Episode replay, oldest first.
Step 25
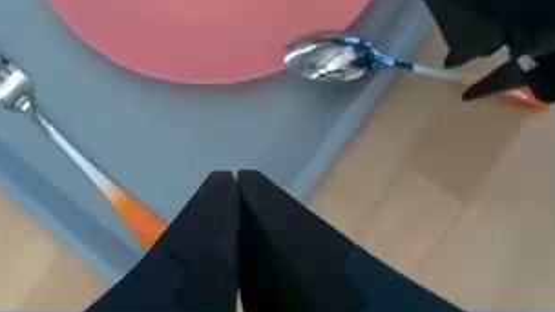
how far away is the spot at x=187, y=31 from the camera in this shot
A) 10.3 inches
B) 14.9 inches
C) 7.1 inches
B
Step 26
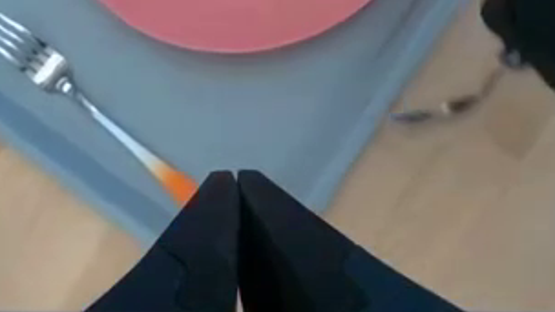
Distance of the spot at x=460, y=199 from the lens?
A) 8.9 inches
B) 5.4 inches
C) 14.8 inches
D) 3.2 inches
C
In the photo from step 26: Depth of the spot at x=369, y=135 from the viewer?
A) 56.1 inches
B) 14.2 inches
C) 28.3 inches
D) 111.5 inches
B
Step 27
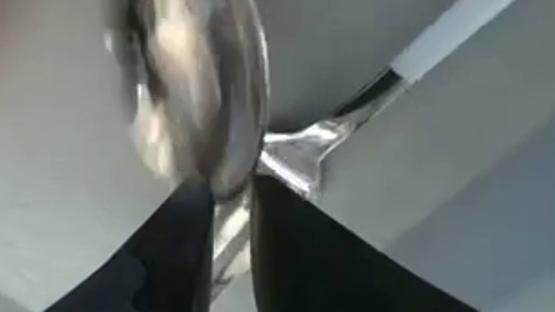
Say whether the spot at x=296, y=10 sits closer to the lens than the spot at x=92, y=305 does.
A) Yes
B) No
B
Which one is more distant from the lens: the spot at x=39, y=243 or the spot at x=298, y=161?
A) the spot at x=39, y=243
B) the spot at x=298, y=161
A
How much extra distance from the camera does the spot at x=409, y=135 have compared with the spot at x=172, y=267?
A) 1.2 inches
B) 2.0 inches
B
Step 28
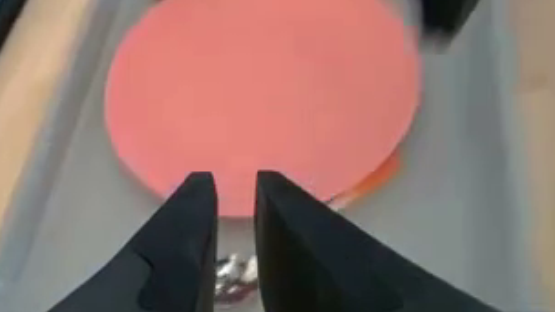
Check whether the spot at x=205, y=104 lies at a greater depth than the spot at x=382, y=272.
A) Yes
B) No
A
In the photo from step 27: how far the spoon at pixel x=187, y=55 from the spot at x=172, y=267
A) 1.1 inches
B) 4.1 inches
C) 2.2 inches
C
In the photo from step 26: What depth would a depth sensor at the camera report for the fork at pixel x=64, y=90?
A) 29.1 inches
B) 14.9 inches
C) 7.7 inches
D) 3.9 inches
B
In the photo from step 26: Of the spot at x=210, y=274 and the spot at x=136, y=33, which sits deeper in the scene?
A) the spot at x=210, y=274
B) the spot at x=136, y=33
B
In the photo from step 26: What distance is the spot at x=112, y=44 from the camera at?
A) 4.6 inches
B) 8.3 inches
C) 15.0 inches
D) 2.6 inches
C
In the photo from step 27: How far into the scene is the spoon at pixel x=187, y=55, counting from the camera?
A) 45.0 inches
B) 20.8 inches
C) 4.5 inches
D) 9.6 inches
C
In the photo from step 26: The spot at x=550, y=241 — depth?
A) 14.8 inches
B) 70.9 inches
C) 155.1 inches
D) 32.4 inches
A
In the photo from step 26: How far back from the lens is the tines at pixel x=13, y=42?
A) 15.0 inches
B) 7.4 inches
A
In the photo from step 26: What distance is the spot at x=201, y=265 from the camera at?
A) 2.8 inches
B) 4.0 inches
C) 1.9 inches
A
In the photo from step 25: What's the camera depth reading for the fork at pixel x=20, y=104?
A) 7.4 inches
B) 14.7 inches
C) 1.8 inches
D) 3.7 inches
B
